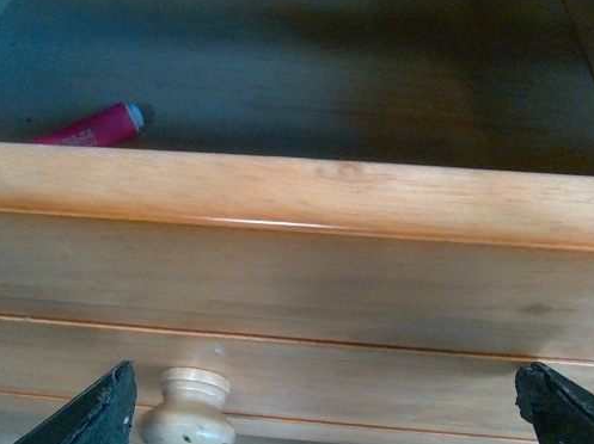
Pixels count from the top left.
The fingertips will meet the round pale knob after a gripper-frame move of three centimetres to the left, one centimetre down and zero centimetres back.
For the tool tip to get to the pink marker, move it ten centimetres to the left, two centimetres up and fifteen centimetres forward.
